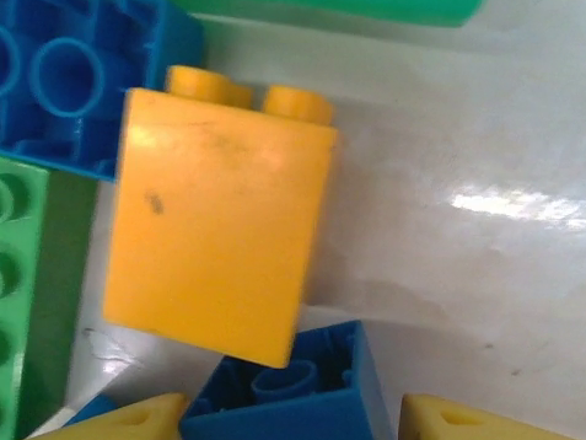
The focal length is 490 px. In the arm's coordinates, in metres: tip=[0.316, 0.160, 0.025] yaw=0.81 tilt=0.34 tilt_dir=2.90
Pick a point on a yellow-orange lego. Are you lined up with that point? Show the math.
Yellow-orange lego: pixel (222, 183)
Where the gripper would land: (298, 417)
Gap right in the picture ~ -0.009 m
Gap up in the picture ~ 0.045 m
Picture right, in the arm's axes = (cos(yaw), sin(yaw)) = (cos(0.81), sin(0.81)) = (0.689, 0.724)
Picture up, in the arm's axes = (-sin(yaw), cos(yaw)) = (-0.724, 0.689)
Move = gap right * picture right + gap up * picture up = -0.009 * (0.689, 0.724) + 0.045 * (-0.724, 0.689) = (-0.039, 0.024) m
New position = tip + move = (0.316, 0.160) + (-0.039, 0.024) = (0.277, 0.184) m
Distance to move = sqrt((-0.039)**2 + 0.024**2) = 0.046 m
Lined up (within 0.02 m)? 0.046 >= 0.02, so no
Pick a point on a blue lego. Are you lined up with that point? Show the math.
Blue lego: pixel (20, 64)
Where the gripper would land: (298, 417)
Gap right in the picture ~ -0.050 m
Gap up in the picture ~ 0.066 m
Picture right, in the arm's axes = (cos(yaw), sin(yaw)) = (cos(0.81), sin(0.81)) = (0.689, 0.724)
Picture up, in the arm's axes = (-sin(yaw), cos(yaw)) = (-0.724, 0.689)
Move = gap right * picture right + gap up * picture up = -0.050 * (0.689, 0.724) + 0.066 * (-0.724, 0.689) = (-0.082, 0.009) m
New position = tip + move = (0.316, 0.160) + (-0.082, 0.009) = (0.234, 0.169) m
Distance to move = sqrt((-0.082)**2 + 0.009**2) = 0.082 m
Lined up (within 0.02 m)? 0.082 >= 0.02, so no
